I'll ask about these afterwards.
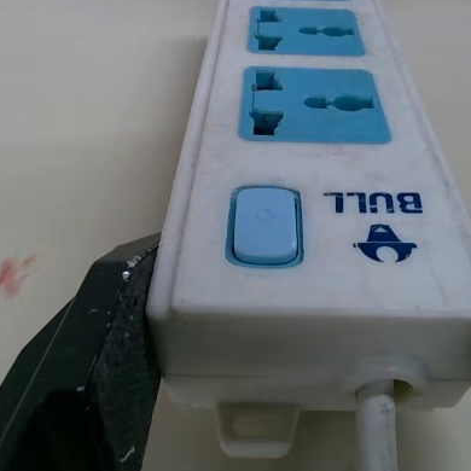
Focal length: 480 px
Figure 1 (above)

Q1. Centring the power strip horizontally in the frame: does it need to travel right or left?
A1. left

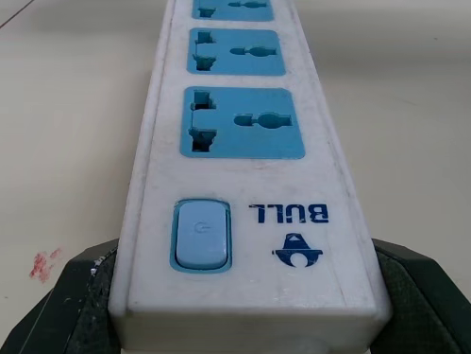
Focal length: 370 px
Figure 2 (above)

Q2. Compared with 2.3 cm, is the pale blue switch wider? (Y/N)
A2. N

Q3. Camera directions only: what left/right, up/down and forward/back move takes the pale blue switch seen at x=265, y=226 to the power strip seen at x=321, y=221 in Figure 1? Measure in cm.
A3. right 1.0 / up 0.1 / forward 0.3

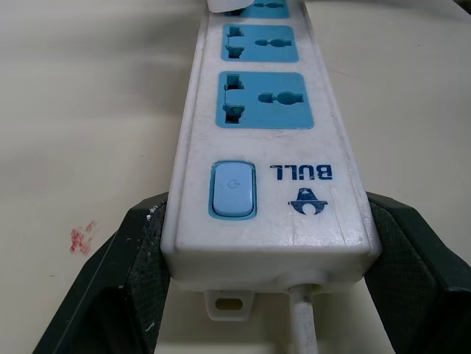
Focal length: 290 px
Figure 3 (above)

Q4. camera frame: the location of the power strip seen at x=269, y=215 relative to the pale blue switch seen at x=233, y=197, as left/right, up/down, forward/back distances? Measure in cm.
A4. right 0.9 / down 0.5 / back 0.2

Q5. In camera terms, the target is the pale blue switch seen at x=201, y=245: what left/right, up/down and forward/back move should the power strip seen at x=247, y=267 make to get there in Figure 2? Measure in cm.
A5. left 0.9 / up 0.4 / forward 0.2

